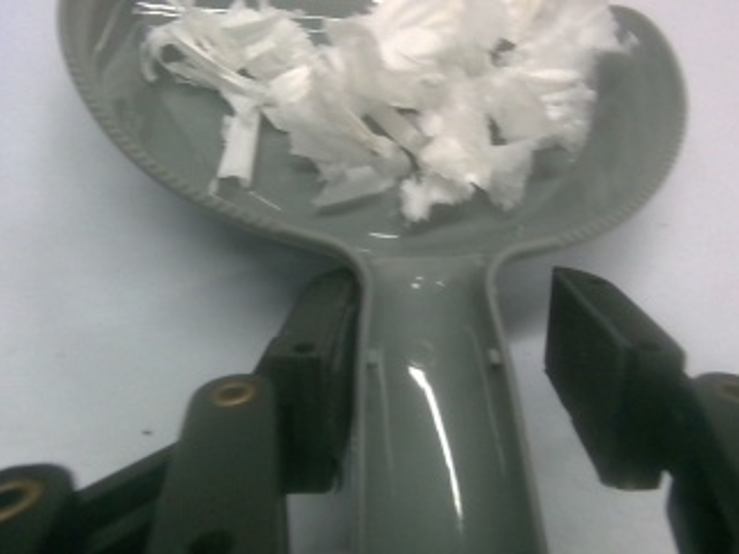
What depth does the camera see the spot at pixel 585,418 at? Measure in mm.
About 80 millimeters
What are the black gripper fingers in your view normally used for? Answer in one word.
Grasping
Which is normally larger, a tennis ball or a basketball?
A basketball
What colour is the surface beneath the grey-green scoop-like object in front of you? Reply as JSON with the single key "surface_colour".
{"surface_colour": "white"}
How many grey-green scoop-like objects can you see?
There is one grey-green scoop-like object.
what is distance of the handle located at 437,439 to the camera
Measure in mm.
About 74 millimeters
